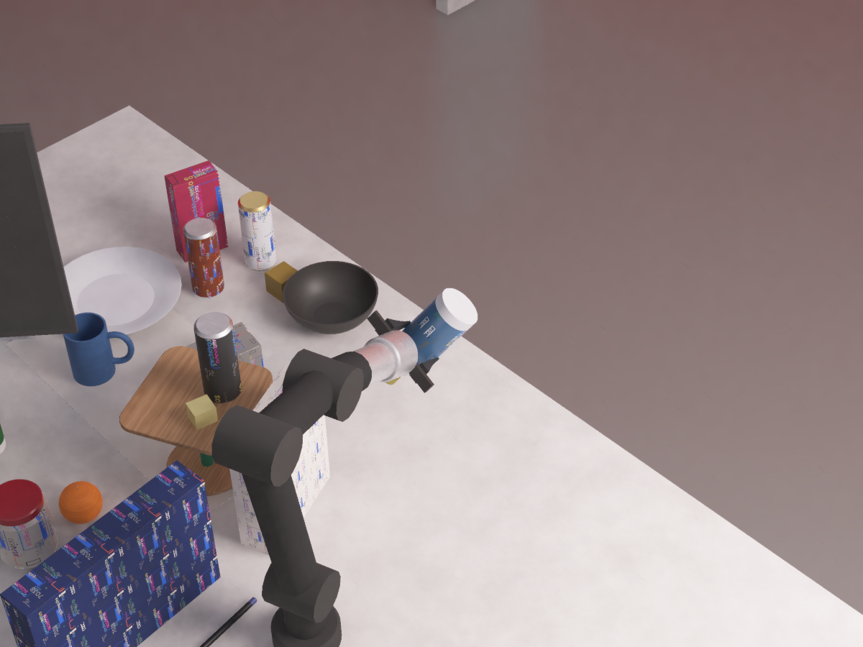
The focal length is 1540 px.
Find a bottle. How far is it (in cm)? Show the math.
Position in the image: (440, 325)
Endpoints: (416, 347), (467, 298)
Span in pixels = √((467 − 416)² + (347 − 298)²) = 71 px
Real span ≈ 9.5 cm
Distance from the camera = focal length × real span / span in pixels = 1540 × 9.5 / 71 = 206.1 cm
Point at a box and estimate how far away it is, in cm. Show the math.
Position in the image: (195, 201)
Endpoints: (170, 215), (222, 207)
Span in pixels = √((222 − 170)² + (215 − 207)²) = 53 px
Real span ≈ 8.7 cm
Distance from the camera = focal length × real span / span in pixels = 1540 × 8.7 / 53 = 252.8 cm
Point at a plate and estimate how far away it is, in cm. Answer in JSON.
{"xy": [124, 287], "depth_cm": 254.9}
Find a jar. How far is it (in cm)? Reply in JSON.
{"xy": [25, 525], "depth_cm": 207.5}
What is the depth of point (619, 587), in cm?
210.2
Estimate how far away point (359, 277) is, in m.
2.511
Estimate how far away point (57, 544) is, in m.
2.155
